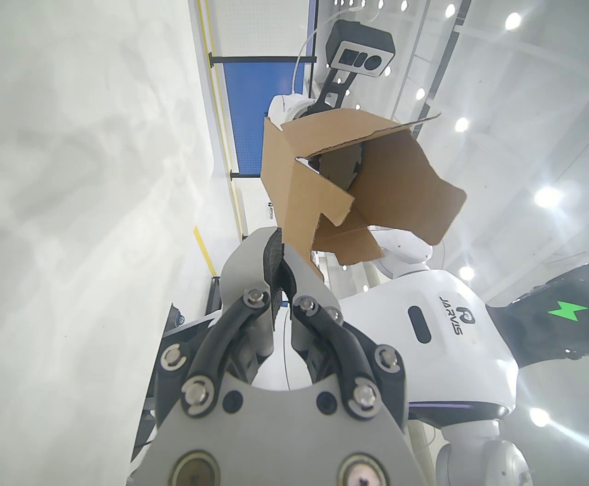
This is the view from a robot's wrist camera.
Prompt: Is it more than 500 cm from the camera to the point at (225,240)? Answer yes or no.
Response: No.

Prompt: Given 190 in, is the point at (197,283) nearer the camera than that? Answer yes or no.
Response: Yes.

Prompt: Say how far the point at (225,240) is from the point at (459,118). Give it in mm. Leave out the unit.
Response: 4443

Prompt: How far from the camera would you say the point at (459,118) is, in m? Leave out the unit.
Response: 3.593

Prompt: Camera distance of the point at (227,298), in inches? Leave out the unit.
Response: 3.8

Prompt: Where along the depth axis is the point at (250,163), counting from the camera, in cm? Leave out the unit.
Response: 327.4

